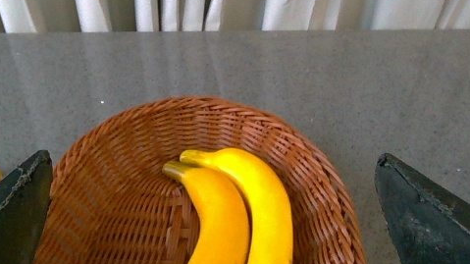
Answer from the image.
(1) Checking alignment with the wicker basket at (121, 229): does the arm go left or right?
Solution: Pretty sure it's left.
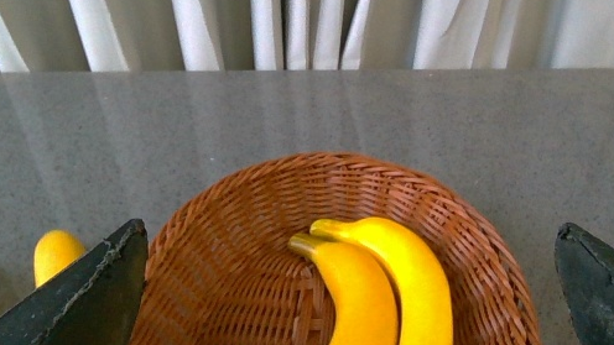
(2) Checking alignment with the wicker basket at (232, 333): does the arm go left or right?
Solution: Pretty sure it's left.
